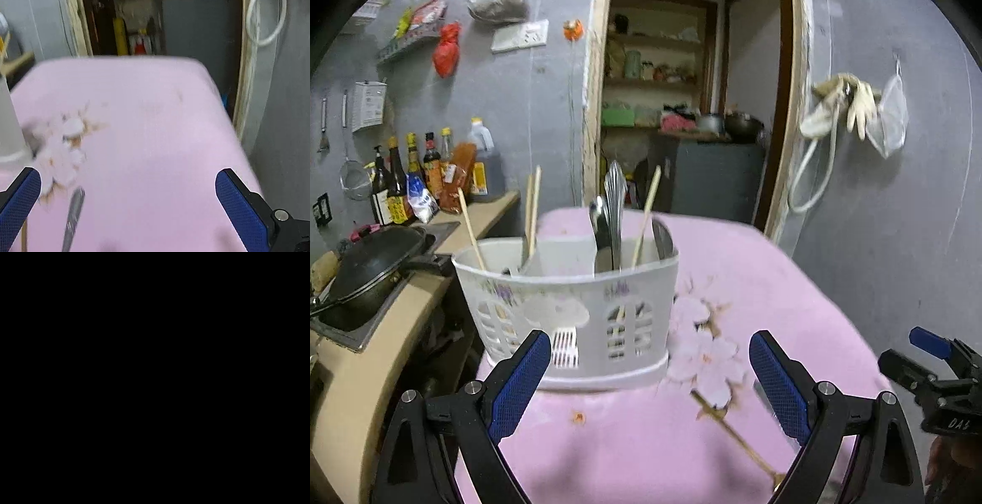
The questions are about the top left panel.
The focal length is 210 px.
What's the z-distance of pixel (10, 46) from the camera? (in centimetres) 67.3 cm
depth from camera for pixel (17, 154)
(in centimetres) 25.3 cm
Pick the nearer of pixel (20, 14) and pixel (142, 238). pixel (142, 238)
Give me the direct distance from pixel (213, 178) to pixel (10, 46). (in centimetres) 87.8 cm
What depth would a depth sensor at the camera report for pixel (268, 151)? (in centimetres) 92.9 cm
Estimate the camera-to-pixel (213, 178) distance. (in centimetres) 23.3 cm
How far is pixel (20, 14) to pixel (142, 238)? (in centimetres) 92.4 cm
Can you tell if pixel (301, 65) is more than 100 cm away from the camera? no
